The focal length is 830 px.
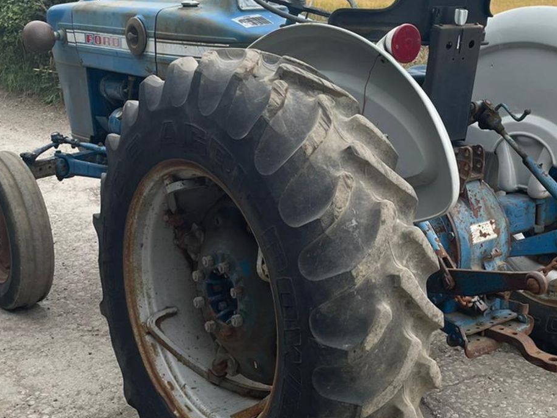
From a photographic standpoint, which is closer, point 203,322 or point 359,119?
point 359,119

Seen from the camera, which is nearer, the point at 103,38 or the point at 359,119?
the point at 359,119

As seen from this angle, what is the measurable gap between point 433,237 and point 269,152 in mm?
822

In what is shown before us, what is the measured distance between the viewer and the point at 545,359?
2265 millimetres

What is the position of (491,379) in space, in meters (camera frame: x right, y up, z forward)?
(0.84, -0.68, 3.22)

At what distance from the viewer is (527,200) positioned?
9.32 feet

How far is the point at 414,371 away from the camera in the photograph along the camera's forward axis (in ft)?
6.36

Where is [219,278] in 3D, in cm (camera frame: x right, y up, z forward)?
(-18, -22, 260)

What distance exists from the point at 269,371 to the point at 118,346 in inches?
18.9

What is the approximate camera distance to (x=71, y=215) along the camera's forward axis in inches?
221

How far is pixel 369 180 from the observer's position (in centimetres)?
196

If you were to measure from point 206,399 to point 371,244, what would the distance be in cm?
96

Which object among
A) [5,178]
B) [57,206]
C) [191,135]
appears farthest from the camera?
[57,206]

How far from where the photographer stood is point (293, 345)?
6.48ft

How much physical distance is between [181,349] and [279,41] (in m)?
1.00

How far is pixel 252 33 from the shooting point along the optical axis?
3628mm

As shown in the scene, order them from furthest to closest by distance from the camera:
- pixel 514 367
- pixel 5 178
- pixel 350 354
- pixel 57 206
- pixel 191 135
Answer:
pixel 57 206, pixel 5 178, pixel 514 367, pixel 191 135, pixel 350 354

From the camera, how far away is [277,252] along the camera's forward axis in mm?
1976

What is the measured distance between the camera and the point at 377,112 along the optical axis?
7.86 feet

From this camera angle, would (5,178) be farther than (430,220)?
Yes

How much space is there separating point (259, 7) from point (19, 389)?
1.91 m

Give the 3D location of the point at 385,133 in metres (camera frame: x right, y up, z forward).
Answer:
(0.31, 0.22, 2.40)

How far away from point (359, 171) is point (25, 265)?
2395 mm
